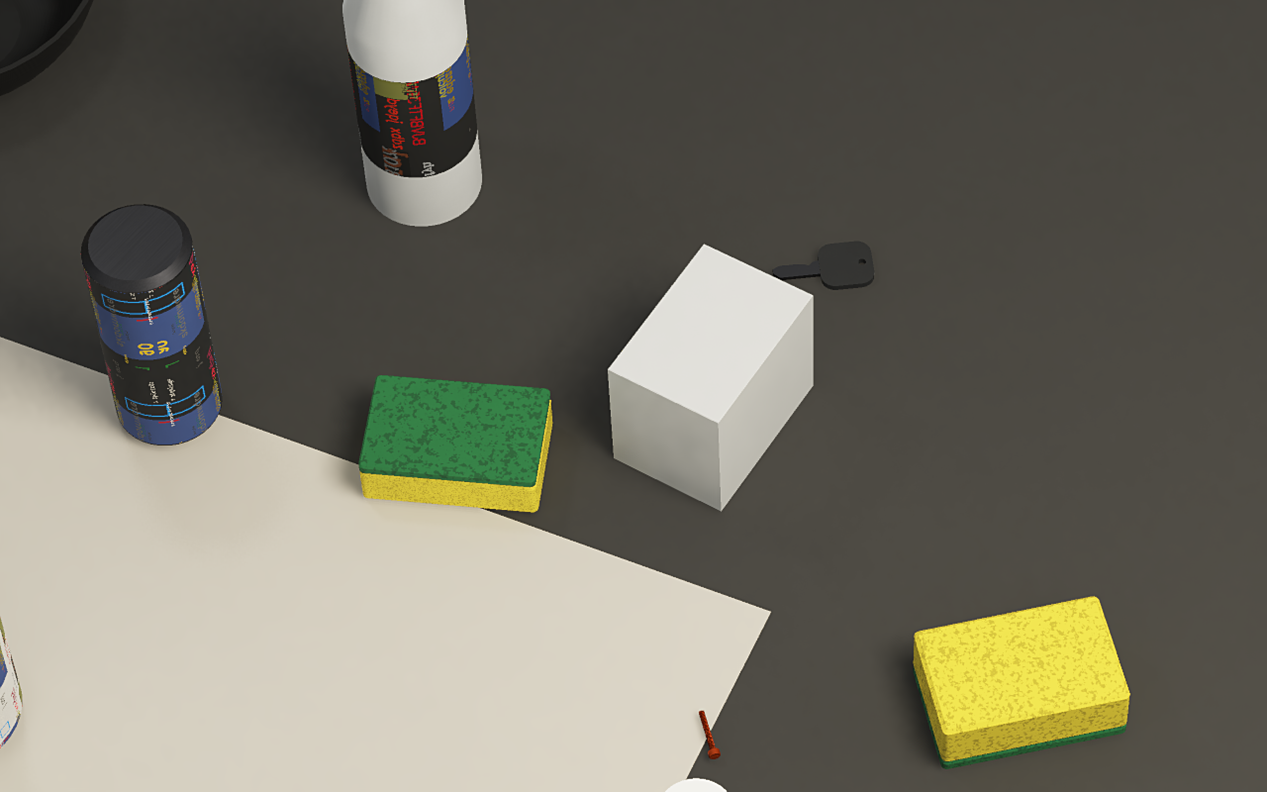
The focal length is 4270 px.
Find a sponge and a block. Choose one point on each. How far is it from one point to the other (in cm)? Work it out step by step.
Sponge: pixel (455, 443), depth ≈ 208.0 cm
Block: pixel (712, 376), depth ≈ 204.1 cm
Gap in the image plane ≈ 12.8 cm
Depth gap = 208.0 − 204.1 = 3.9 cm
Distance = √(gap in the image plane² + depth gap²) = √(12.8² + 3.9²) = 13.4 cm
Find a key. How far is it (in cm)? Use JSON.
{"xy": [835, 266], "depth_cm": 216.7}
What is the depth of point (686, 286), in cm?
207.3
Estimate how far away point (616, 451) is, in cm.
210.0
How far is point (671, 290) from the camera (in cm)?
207.2
